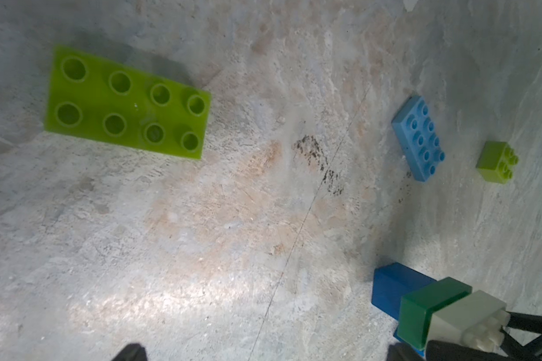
Reading the scene right to left like a line of text, which comes first, the lime oblong lego brick near (127, 104) or the part-built carrot?
a: the lime oblong lego brick
b: the part-built carrot
b

Suppose each object is pasted where the other one was. Is the part-built carrot now to the right or left of the lime oblong lego brick near (127, 104)?
a: right
b: left
b

If y coordinates were measured upward from the bottom edge of the photo, which of the part-built carrot or the small lime brick near (496, 156) would have the larger y?
a: the part-built carrot
b: the small lime brick
b

Suppose the small lime brick near (496, 156) is slid to the right in the camera's view while the gripper stays still. Relative to the gripper, is the small lime brick near (496, 156) moving away from it or toward it?
a: toward it
b: away from it
b

Looking at a transparency of this image from the side where it reads correctly, is the light blue plate near (418, 138) to the left or right?
a: right
b: left
a

